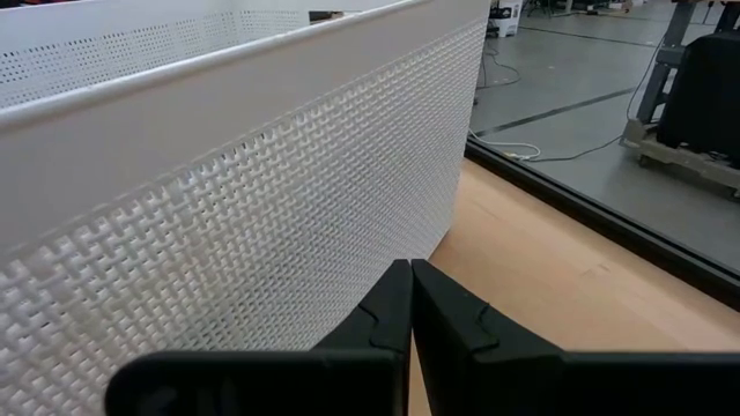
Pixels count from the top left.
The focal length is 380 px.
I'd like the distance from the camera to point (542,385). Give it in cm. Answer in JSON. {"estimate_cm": 3.8}
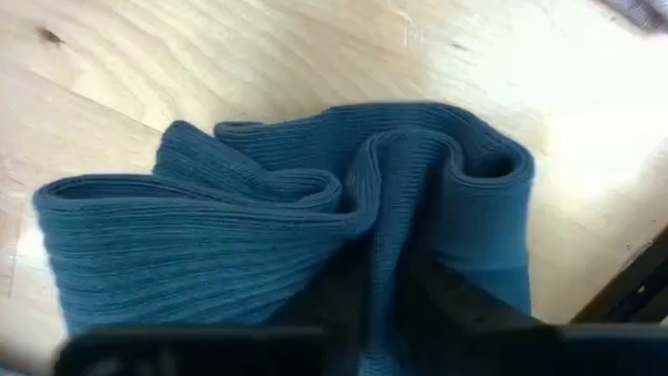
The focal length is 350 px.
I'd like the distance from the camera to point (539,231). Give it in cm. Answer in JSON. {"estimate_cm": 11.3}
